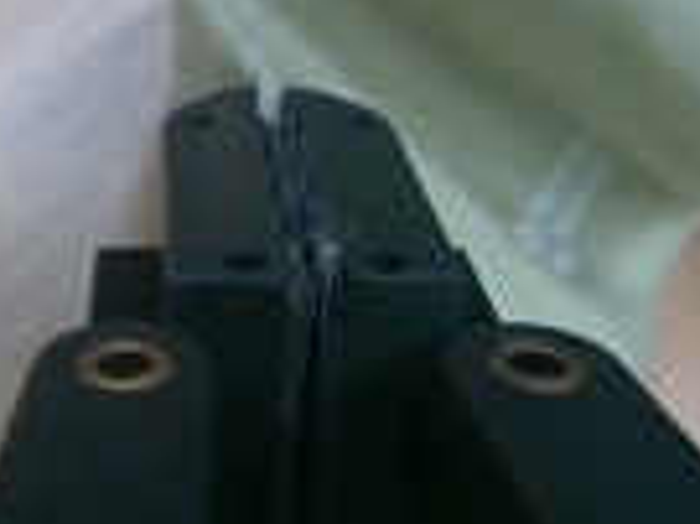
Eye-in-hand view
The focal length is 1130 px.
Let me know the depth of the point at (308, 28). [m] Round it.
0.16 m.
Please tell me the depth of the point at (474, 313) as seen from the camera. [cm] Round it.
9 cm.
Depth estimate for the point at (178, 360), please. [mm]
75 mm.
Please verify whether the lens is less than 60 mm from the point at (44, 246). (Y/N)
N.
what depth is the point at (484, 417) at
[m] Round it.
0.07 m.
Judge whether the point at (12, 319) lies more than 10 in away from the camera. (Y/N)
N.
